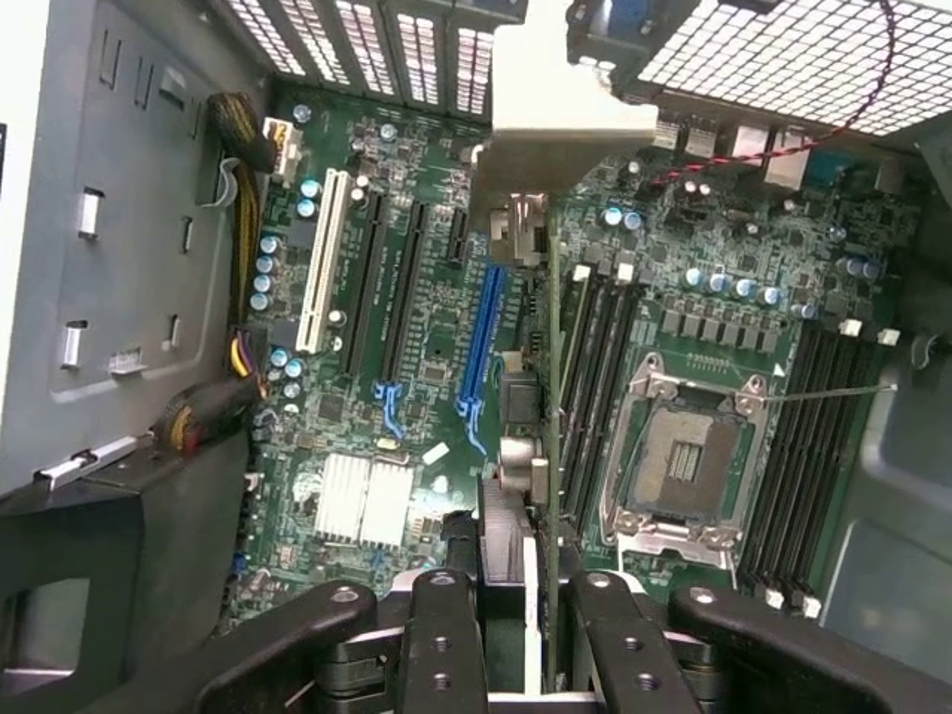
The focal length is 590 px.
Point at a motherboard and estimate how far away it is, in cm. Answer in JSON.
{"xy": [722, 293], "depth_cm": 29.3}
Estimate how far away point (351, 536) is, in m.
0.294
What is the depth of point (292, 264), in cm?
28.4
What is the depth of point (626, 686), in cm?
7.5
